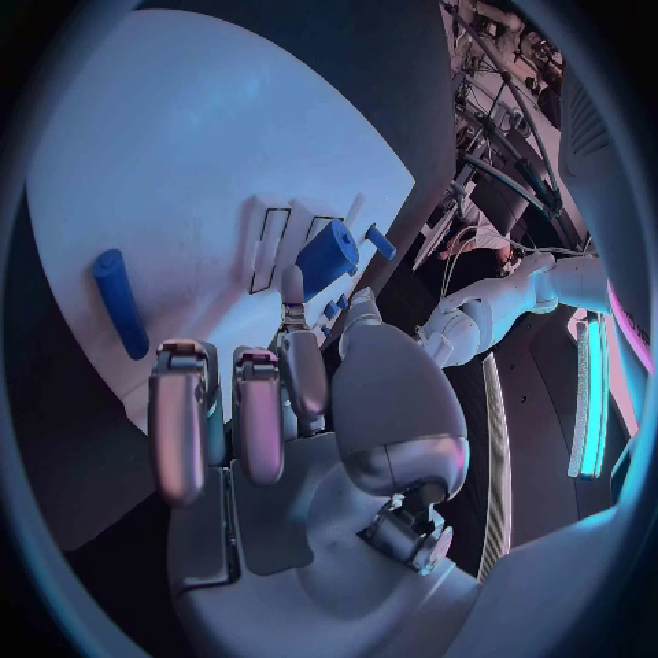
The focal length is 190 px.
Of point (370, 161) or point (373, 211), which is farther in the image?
point (373, 211)

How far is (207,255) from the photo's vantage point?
93mm

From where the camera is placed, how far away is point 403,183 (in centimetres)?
22.0

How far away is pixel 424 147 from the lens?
0.193 meters

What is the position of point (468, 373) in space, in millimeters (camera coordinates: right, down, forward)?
(1849, 462, 1910)

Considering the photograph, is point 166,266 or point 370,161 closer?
point 166,266

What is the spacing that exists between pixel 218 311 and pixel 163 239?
0.222 feet

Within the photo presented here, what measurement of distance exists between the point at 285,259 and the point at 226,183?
0.063 m

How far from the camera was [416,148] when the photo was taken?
18.2 centimetres

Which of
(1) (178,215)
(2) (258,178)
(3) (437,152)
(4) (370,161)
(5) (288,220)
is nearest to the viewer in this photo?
(1) (178,215)

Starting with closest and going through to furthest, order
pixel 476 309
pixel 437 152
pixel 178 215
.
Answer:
pixel 178 215 < pixel 437 152 < pixel 476 309

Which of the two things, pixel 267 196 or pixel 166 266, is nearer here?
pixel 166 266

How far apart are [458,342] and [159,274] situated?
0.390 meters

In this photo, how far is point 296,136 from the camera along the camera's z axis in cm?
8.4

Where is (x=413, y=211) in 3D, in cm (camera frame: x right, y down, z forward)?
(19.8, -20.6, 34.8)

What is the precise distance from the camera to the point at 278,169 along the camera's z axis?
9.1 cm

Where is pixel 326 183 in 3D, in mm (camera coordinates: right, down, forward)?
(3, -91, 127)

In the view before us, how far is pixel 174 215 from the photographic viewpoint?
0.210 ft

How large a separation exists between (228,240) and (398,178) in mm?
218

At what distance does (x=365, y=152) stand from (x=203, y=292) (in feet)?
0.515

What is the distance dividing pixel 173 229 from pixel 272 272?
0.240 feet

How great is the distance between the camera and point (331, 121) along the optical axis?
0.090 m

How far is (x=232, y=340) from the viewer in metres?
0.166
